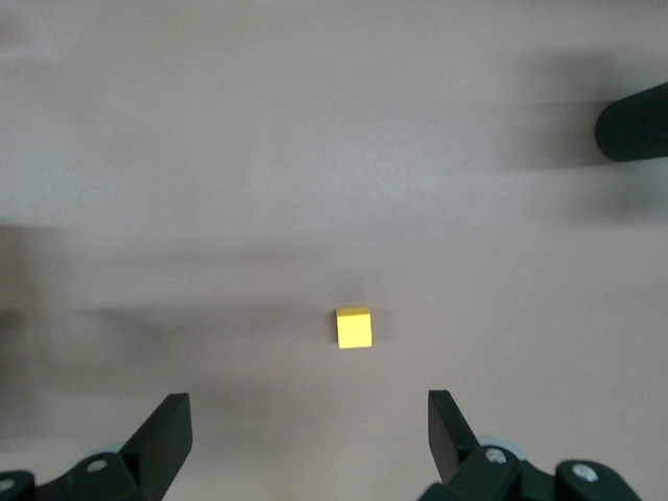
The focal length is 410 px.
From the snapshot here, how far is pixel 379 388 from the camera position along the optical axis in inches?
26.10

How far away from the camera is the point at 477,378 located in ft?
2.173

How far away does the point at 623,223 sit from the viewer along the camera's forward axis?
63.3 centimetres

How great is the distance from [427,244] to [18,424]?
0.733 m

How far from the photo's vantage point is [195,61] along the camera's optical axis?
59.6 centimetres

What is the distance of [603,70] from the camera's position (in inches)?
23.76

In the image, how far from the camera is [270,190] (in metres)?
0.621

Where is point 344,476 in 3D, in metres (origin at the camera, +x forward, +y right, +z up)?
(0.682, 0.014, -0.381)

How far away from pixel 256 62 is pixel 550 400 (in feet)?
2.351

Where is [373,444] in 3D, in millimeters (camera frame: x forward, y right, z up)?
(675, 61, -322)

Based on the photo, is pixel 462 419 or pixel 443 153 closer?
pixel 462 419

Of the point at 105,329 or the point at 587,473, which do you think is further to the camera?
the point at 105,329

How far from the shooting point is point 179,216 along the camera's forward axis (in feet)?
2.049

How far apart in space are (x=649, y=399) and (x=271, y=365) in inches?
24.91

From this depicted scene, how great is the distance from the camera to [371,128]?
2.007 ft

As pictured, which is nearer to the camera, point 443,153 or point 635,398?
point 443,153

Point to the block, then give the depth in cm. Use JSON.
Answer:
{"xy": [354, 328], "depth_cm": 60.1}

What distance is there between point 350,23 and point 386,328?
46.8cm
